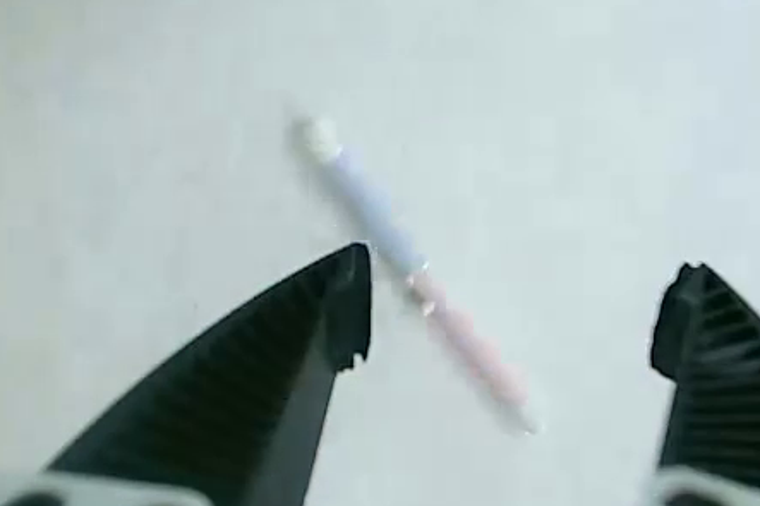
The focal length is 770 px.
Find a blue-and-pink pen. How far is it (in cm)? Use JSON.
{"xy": [388, 239], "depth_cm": 28.9}
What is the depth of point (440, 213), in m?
0.299
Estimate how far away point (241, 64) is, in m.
0.272
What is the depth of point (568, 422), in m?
0.317
